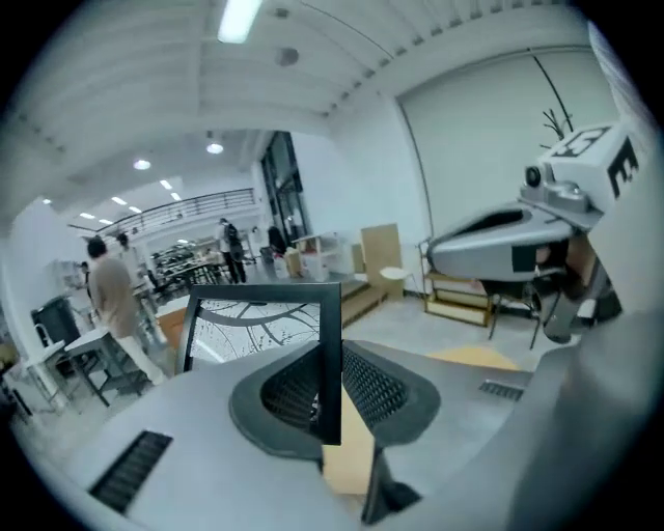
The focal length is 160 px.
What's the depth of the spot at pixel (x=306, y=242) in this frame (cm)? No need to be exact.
I'd estimate 328 centimetres.

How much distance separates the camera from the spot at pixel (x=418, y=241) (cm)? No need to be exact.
It's 178 centimetres away.

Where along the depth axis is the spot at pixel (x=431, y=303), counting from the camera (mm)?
Somewhere near 1545 millimetres.

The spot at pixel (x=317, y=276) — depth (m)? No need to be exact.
About 2.63 metres.

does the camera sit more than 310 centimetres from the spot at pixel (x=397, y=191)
no

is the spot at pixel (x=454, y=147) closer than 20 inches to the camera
no

